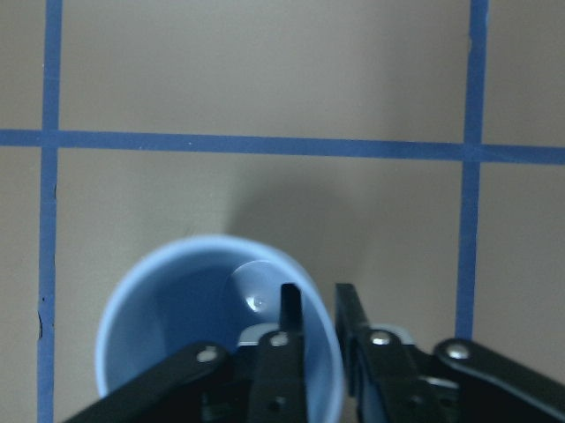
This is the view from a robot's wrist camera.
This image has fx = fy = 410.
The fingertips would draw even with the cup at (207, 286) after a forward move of 4.7 centimeters.
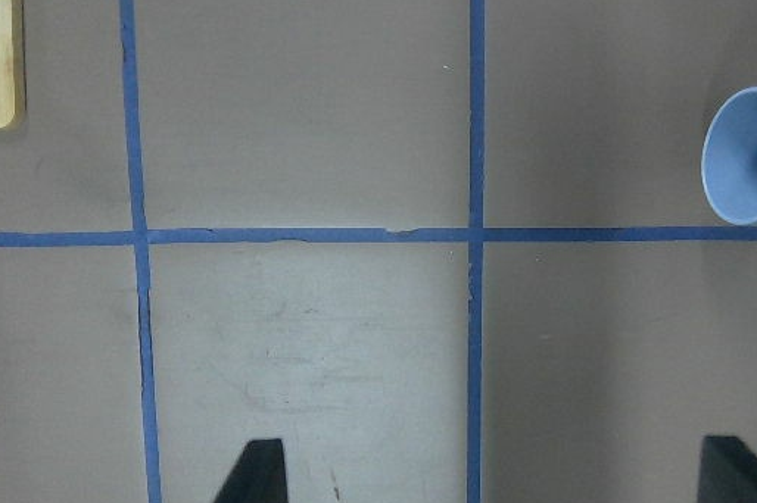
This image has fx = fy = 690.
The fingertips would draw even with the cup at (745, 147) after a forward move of 28.6 centimeters.
